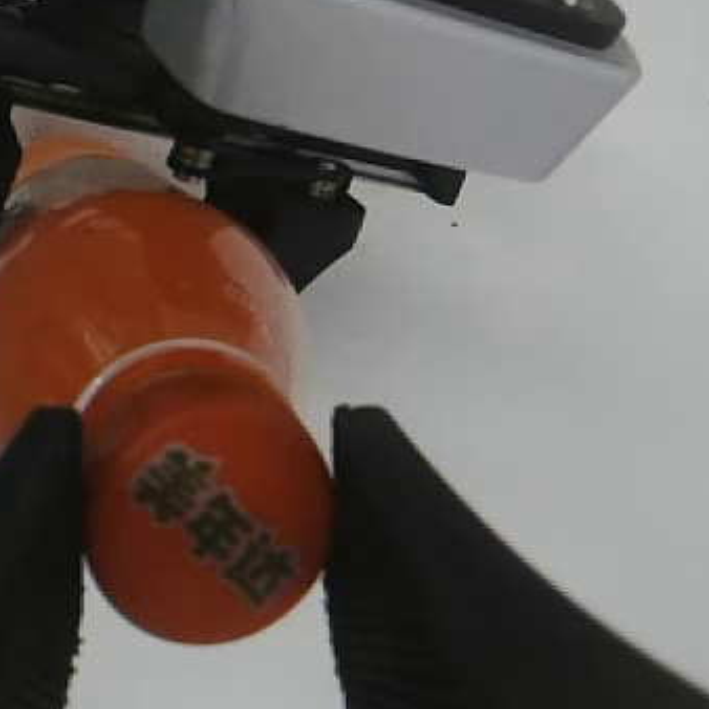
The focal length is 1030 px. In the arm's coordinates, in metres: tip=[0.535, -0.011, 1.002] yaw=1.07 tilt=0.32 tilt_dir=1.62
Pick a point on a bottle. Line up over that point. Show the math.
Bottle: at (129, 305)
Spot straight below the gripper: (211, 488)
Error right in the image ≈ -0.004 m
Error up in the image ≈ 0.015 m
Image right, in the arm's axes = (cos(yaw), sin(yaw)) = (cos(1.07), sin(1.07)) = (0.480, 0.877)
Image up, in the arm's axes = (-sin(yaw), cos(yaw)) = (-0.877, 0.480)
Move = error right · image right + error up · image up = -0.004 · (0.480, 0.877) + 0.015 · (-0.877, 0.480) = (-0.015, 0.004) m
New position = tip + move = (0.535, -0.011) + (-0.015, 0.004) = (0.520, -0.007) m
Length of the move = √((-0.015)² + 0.004²) = 0.016 m
Already lined up (within 0.02 m)? 0.016 < 0.02, so yes
